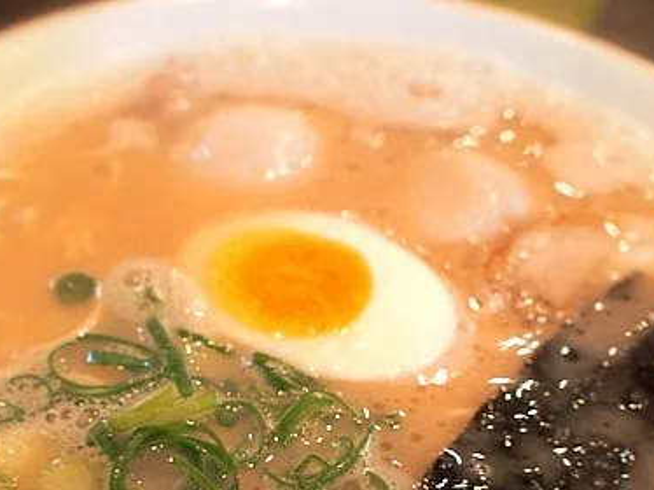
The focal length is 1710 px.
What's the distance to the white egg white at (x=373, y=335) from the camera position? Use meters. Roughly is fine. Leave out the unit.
0.32

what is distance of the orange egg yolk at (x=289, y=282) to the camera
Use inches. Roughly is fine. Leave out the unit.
13

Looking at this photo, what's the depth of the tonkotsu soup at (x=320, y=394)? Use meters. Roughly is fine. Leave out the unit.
0.31

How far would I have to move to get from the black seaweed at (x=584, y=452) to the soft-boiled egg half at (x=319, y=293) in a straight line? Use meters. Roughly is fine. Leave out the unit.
0.06

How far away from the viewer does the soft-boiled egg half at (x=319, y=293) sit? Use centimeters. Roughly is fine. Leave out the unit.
33

